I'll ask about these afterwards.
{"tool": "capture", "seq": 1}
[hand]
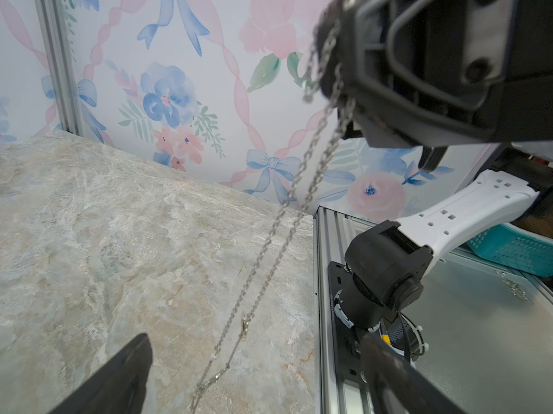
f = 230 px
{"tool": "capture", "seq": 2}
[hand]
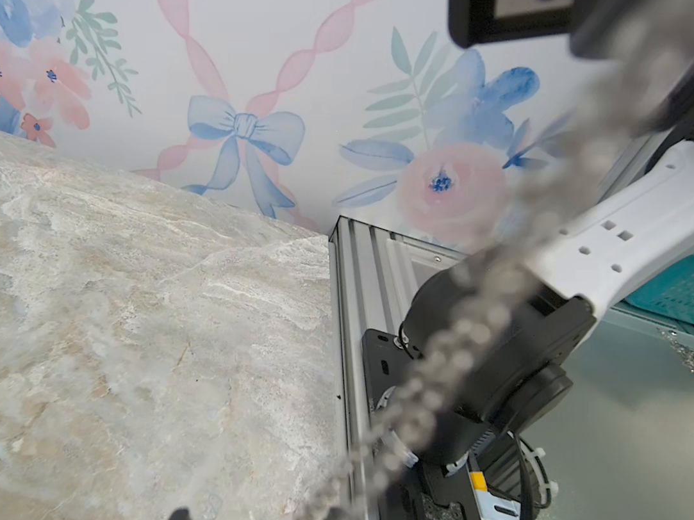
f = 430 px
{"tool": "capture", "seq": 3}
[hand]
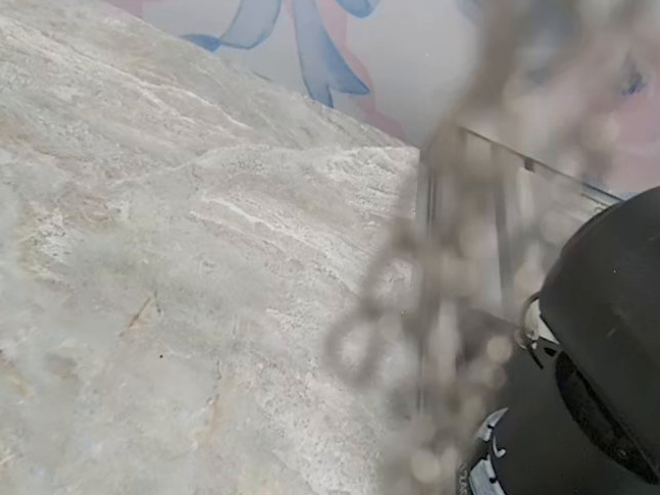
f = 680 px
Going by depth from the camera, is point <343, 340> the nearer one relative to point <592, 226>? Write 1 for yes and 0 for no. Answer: 0
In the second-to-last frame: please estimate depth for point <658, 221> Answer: ~31.7 centimetres
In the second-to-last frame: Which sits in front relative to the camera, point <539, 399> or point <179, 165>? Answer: point <539, 399>
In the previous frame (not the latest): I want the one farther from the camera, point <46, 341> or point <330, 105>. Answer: point <330, 105>
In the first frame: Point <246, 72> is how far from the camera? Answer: ~50.1 centimetres
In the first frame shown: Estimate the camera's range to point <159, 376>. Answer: ~23.1 centimetres
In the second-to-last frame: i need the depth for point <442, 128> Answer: ~52.8 centimetres
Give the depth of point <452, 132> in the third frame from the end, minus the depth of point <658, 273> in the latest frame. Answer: -12.7 centimetres
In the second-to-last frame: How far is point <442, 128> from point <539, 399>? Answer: ~34.7 centimetres
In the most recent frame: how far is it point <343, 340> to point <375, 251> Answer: ~7.3 centimetres
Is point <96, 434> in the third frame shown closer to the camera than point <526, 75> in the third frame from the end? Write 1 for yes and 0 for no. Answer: 0
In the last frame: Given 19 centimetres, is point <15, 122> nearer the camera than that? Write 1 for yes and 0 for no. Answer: 0
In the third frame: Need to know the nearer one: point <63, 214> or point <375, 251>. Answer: point <63, 214>
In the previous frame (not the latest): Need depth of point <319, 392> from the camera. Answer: ~34.0 centimetres
